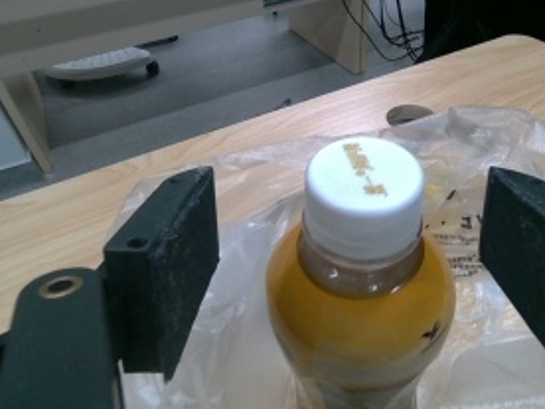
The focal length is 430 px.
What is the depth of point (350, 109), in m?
0.432
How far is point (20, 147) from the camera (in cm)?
124.9
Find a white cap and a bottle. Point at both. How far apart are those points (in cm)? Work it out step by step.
White cap: pixel (364, 178), depth ≈ 10.4 cm
Bottle: pixel (360, 287), depth ≈ 11.1 cm
Offset across the image ≈ 2.8 cm
Depth offset = 11.1 - 10.4 = 0.7 cm
Distance = √(offset across the image² + depth offset²) = √(2.8² + 0.7²) = 2.9 cm
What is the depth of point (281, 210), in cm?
26.0
